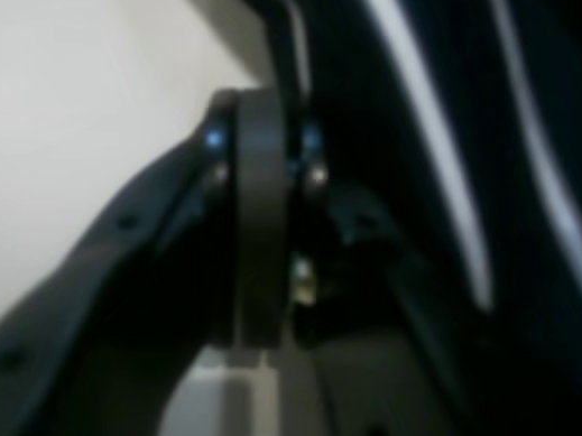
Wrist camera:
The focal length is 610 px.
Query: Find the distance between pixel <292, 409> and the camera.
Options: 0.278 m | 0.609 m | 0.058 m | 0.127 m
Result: 0.127 m
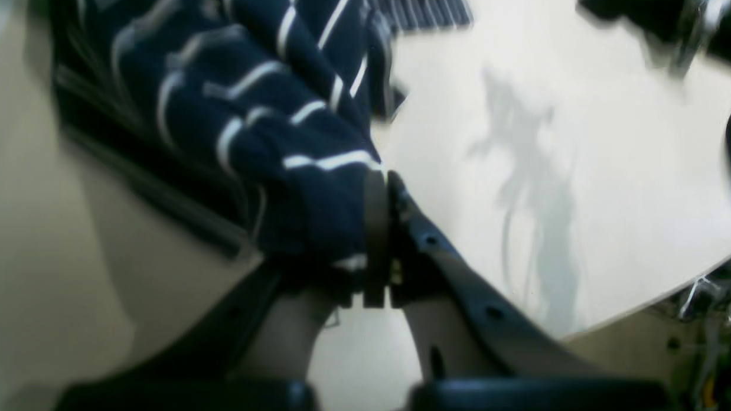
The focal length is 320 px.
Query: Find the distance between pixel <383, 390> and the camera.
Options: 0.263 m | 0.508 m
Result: 0.263 m
